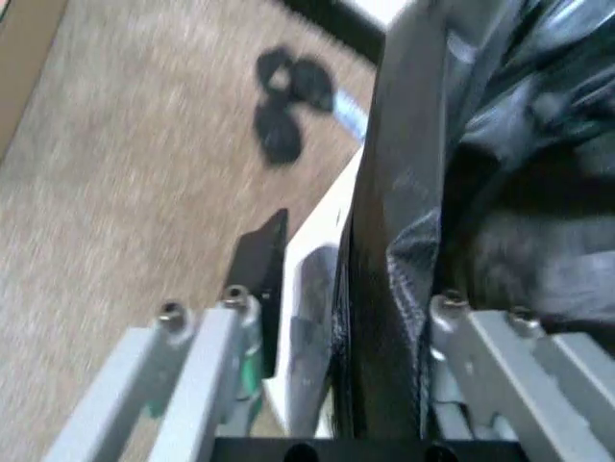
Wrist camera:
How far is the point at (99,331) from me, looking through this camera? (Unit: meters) Depth: 0.266 meters.
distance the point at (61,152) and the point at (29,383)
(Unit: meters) Somewhere around 0.147 meters.
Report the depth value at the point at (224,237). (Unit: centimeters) 32.9 centimeters from the camera.
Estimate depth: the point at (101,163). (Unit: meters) Maybe 0.290 meters.
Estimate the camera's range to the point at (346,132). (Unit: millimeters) 427 millimeters from the camera.
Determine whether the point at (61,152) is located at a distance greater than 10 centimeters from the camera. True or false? true
